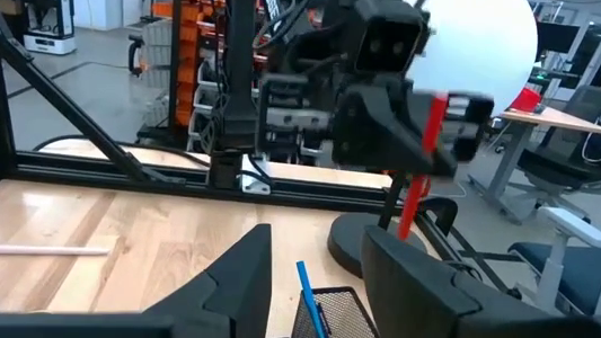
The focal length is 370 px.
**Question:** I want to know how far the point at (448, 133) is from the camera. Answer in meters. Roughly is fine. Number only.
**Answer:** 0.30

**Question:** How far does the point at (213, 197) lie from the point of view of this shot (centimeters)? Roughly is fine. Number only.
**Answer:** 63

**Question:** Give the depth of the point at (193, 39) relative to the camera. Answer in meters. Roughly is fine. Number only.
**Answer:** 2.27

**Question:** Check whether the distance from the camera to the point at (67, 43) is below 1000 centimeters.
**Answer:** yes

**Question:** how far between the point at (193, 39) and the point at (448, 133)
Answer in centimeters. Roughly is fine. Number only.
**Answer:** 227

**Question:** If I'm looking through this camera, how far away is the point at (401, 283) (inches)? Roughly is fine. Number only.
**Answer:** 3

